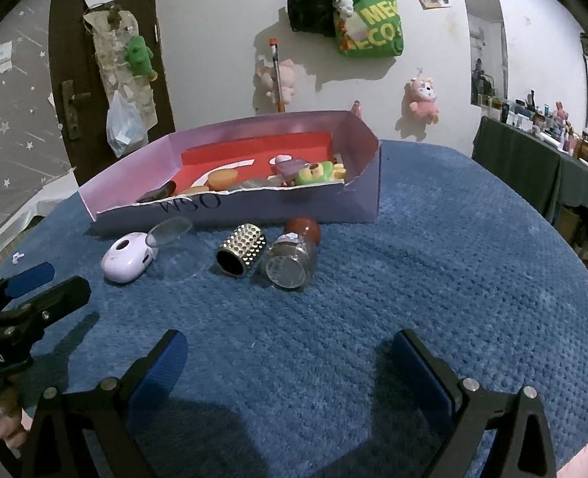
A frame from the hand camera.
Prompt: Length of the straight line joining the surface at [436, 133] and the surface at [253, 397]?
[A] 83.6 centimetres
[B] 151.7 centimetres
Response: [B] 151.7 centimetres

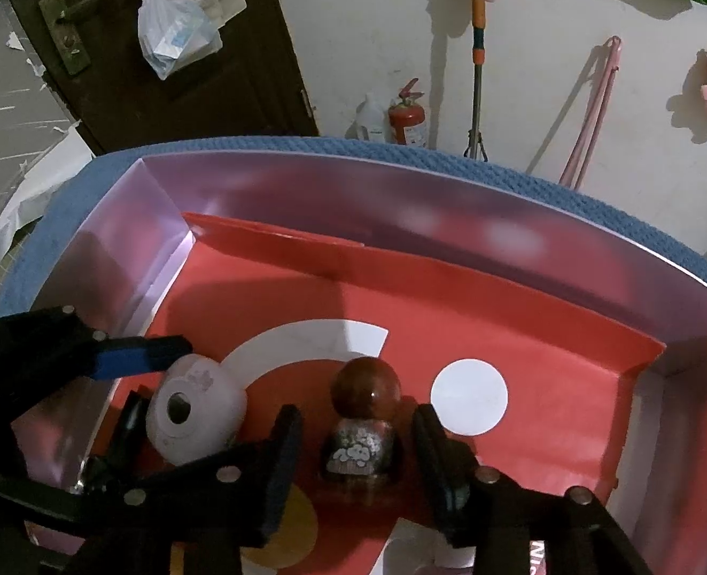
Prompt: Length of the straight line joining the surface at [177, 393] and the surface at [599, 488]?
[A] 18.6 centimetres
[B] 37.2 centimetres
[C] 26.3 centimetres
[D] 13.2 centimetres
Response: [A] 18.6 centimetres

